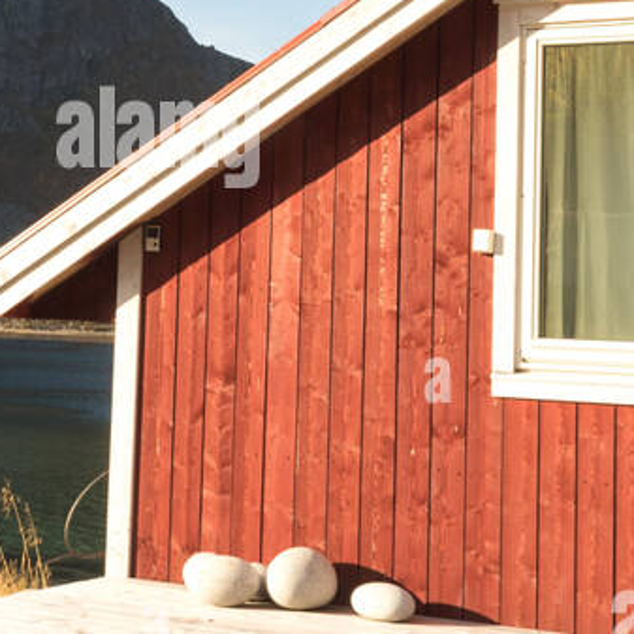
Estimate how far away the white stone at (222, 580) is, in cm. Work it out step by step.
Edges: (181, 574), (263, 585)
True size ≈ 40.7 cm
Size in pixels = sqrt((263 - 181)^2 + (585 - 574)^2) = 83 px
Focal length ≈ 1500 px
Distance from the camera = focal length * true size / size in pixels = 1500 * 40.7 / 83 = 735.5 cm
